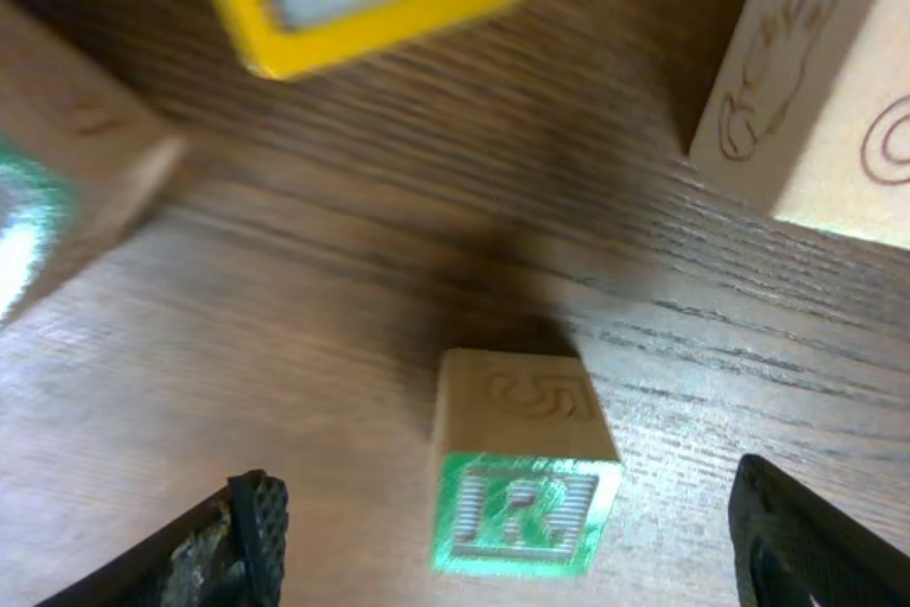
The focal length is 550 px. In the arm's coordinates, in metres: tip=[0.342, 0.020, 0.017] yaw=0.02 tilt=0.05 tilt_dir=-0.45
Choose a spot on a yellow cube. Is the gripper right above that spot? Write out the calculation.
Yellow cube: pixel (295, 34)
Spot straight below the gripper: (484, 498)
Gap right in the image ≈ -0.021 m
Gap up in the image ≈ 0.072 m
Image right, in the arm's axes = (cos(yaw), sin(yaw)) = (cos(0.02), sin(0.02)) = (1.000, 0.020)
Image up, in the arm's axes = (-sin(yaw), cos(yaw)) = (-0.020, 1.000)
Move = gap right · image right + gap up · image up = -0.021 · (1.000, 0.020) + 0.072 · (-0.020, 1.000) = (-0.022, 0.072) m
Goal = tip + move = (0.342, 0.020) + (-0.022, 0.072) = (0.320, 0.092) m
Length of the move = √((-0.022)² + 0.072²) = 0.075 m
Lined up (within 0.02 m)? 0.075 ≥ 0.02, so no
